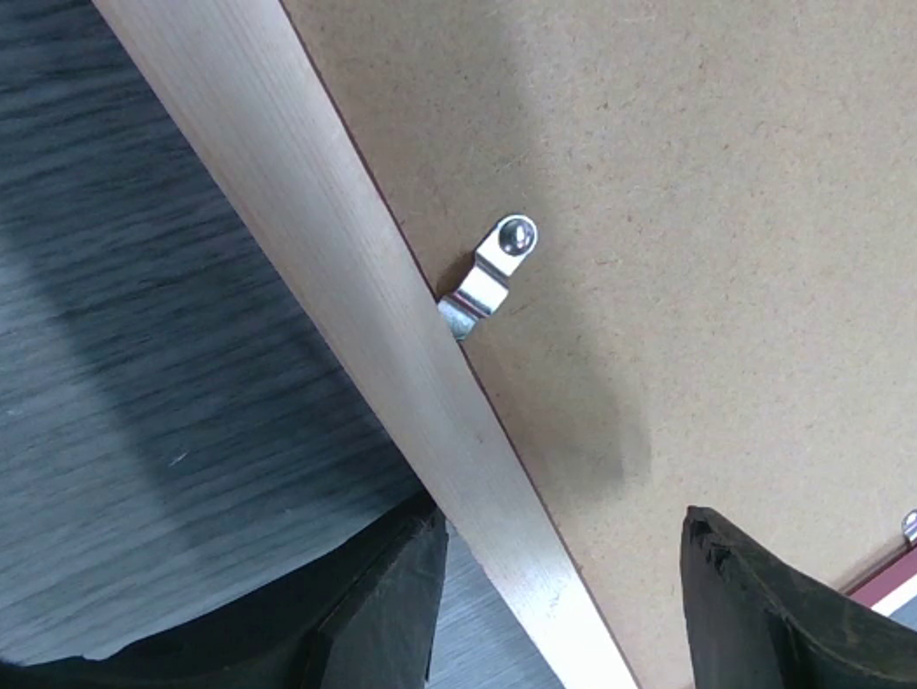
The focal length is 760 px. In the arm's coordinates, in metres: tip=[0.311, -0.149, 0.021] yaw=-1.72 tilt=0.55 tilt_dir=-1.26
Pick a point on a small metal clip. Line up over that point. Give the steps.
Small metal clip: at (479, 292)
Spot straight below the gripper: (541, 499)
Error right in the picture ≈ -0.009 m
Error up in the picture ≈ 0.047 m
Picture right, in the arm's axes = (cos(yaw), sin(yaw)) = (cos(-1.72), sin(-1.72)) = (-0.149, -0.989)
Picture up, in the arm's axes = (-sin(yaw), cos(yaw)) = (0.989, -0.149)
Move = error right × picture right + error up × picture up = -0.009 × (-0.149, -0.989) + 0.047 × (0.989, -0.149) = (0.048, 0.002) m
Target = tip + move = (0.311, -0.149) + (0.048, 0.002) = (0.359, -0.147) m
Length of the move = √(0.048² + 0.002²) = 0.048 m
Lined up before moving (within 0.02 m)? 0.048 ≥ 0.02, so no
